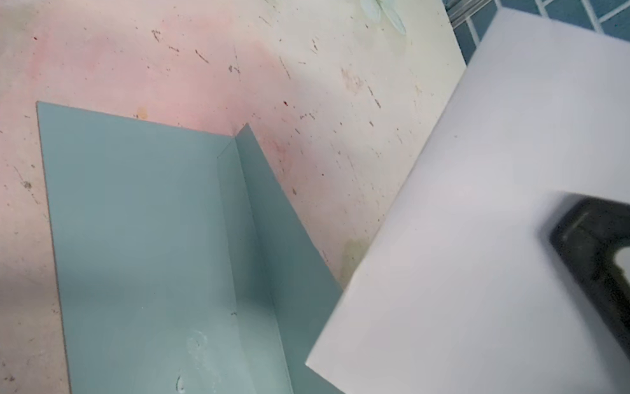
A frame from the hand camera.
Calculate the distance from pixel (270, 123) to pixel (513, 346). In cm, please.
About 20 cm.
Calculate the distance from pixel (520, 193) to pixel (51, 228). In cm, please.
About 17 cm.
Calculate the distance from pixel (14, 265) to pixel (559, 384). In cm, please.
About 19 cm.
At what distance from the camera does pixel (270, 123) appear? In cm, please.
Roughly 29 cm.
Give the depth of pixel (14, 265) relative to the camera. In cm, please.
Close to 14 cm.
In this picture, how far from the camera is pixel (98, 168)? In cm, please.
Roughly 18 cm from the viewpoint.
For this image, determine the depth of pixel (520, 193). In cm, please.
The camera is 15 cm from pixel (520, 193).
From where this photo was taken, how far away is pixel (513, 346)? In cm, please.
Depth: 14 cm.
